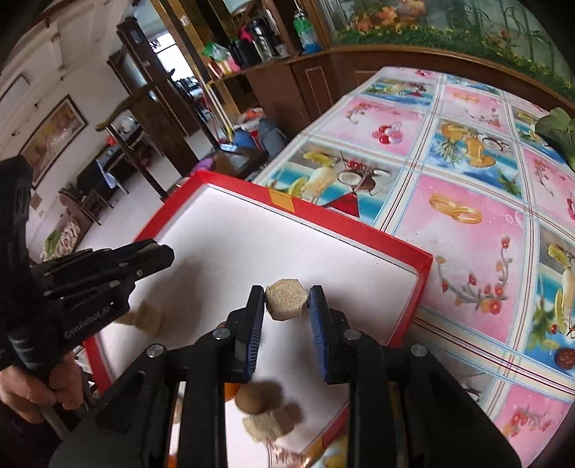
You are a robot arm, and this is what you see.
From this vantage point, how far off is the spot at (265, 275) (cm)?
Roughly 16.9 cm
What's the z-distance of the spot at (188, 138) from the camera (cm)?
Roughly 310.1 cm
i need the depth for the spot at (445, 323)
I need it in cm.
Roughly 11.0 cm
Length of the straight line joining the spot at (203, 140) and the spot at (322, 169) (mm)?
Roughly 2998 mm
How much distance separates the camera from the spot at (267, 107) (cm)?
Roughly 143.8 cm
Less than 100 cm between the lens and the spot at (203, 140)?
No
